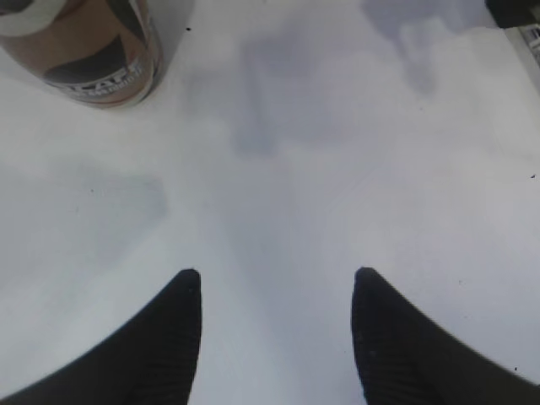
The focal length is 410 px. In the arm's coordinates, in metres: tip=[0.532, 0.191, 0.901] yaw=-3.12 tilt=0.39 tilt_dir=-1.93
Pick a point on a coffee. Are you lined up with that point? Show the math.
Coffee: pixel (85, 51)
Spot straight below the gripper: (243, 241)
Error right in the image ≈ -0.062 m
Error up in the image ≈ 0.079 m
Image right, in the arm's axes = (cos(yaw), sin(yaw)) = (cos(-3.12), sin(-3.12)) = (-1.000, -0.022)
Image up, in the arm's axes = (-sin(yaw), cos(yaw)) = (0.022, -1.000)
Move = error right × image right + error up × image up = -0.062 × (-1.000, -0.022) + 0.079 × (0.022, -1.000) = (0.064, -0.078) m
Target = tip + move = (0.532, 0.191) + (0.064, -0.078) = (0.596, 0.113) m
Length of the move = √(0.064² + (-0.078)²) = 0.101 m
Lined up (within 0.02 m)? 0.101 ≥ 0.02, so no
